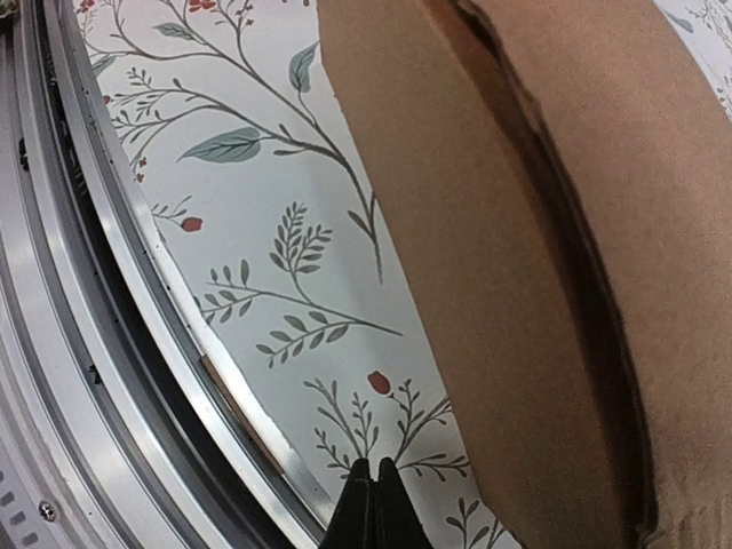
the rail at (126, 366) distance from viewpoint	12.6 centimetres.
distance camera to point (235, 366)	12.5 centimetres.
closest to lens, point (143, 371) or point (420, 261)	Point (420, 261).
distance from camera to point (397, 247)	12.5 centimetres.
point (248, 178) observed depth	13.6 centimetres.
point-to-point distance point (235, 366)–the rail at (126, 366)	4.6 centimetres.
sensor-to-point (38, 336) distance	12.4 centimetres.
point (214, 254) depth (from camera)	13.1 centimetres.
